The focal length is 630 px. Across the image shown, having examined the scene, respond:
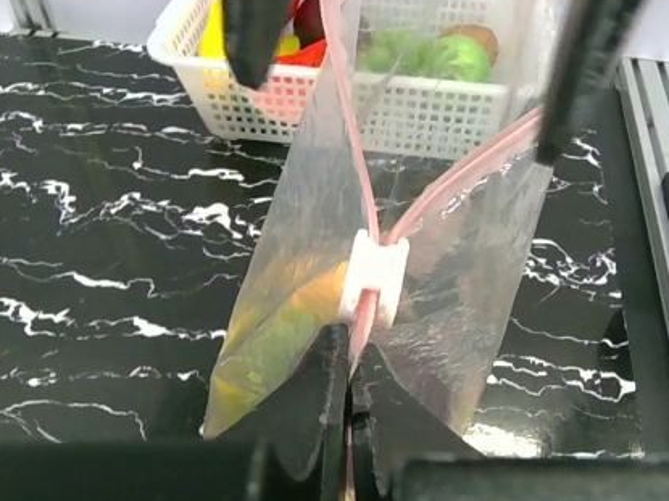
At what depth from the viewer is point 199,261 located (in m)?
0.52

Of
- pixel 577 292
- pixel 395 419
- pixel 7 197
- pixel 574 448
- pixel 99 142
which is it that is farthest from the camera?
pixel 99 142

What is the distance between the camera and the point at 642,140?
2.044ft

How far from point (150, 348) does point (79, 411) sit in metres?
0.06

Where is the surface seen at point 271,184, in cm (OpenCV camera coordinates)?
(-5.7, -6.0, 58.2)

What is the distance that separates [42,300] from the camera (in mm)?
493

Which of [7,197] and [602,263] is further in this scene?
[7,197]

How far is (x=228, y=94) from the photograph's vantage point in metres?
0.56

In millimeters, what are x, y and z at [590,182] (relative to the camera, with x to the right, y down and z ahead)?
(242, -64, 584)

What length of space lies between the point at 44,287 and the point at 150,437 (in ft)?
0.55

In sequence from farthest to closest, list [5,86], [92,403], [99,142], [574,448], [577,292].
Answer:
[5,86] → [99,142] → [577,292] → [92,403] → [574,448]

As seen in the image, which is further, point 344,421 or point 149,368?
point 149,368

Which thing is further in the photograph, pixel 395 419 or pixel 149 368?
pixel 149 368

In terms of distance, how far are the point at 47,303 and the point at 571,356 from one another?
39.9cm

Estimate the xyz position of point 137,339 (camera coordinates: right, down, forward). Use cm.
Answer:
(-14.5, 6.6, 46.8)

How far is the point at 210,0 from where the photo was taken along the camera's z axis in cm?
64.0

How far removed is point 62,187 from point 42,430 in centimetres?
24.7

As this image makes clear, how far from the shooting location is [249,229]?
0.54 meters

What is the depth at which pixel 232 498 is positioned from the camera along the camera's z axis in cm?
3.3

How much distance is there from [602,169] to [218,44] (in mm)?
385

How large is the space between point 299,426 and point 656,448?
1.301 feet

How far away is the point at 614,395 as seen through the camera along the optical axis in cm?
43.1

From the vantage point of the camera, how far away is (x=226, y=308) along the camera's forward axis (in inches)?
19.10
